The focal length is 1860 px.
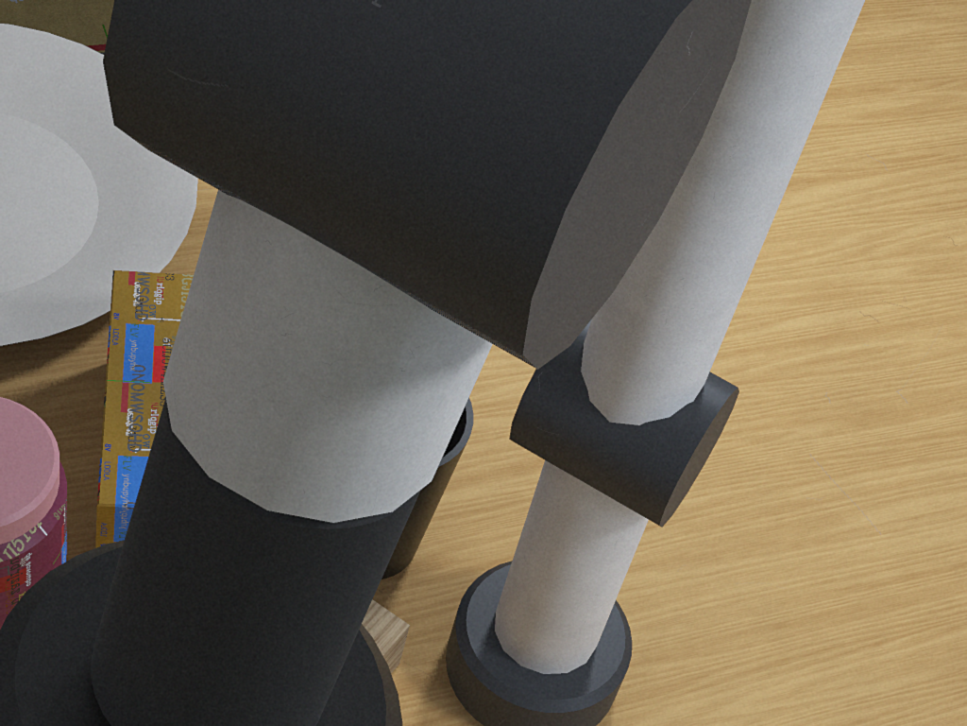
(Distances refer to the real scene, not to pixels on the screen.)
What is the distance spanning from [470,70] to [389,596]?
642 millimetres

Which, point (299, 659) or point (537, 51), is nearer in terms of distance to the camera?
point (537, 51)

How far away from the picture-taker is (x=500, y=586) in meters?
0.817

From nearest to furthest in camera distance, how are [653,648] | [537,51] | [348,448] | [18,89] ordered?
[537,51] < [348,448] < [653,648] < [18,89]

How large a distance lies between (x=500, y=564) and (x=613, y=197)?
0.601m

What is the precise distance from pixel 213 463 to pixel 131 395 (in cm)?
54.2

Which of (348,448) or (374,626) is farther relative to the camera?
(374,626)

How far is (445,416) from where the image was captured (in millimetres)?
278

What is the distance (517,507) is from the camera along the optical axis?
89.1 centimetres

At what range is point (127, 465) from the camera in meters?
0.785

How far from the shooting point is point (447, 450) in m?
0.822

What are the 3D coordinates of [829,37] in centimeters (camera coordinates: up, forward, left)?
(9.5, 54.3, -10.1)

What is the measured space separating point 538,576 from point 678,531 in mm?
166

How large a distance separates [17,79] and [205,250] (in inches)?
30.53

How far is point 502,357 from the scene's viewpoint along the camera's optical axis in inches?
37.45

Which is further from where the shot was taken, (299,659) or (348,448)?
(299,659)

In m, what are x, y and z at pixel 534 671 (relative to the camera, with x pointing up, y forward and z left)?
(-0.131, 0.791, -0.021)

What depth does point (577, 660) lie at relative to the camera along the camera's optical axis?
2.591 feet

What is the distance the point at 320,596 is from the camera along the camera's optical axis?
0.298 m

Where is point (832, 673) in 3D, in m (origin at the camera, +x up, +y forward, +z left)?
(-0.143, 0.860, -0.161)

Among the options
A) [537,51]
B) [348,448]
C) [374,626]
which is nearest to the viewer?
[537,51]

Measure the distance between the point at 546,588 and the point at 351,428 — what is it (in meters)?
0.489

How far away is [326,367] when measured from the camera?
260 mm
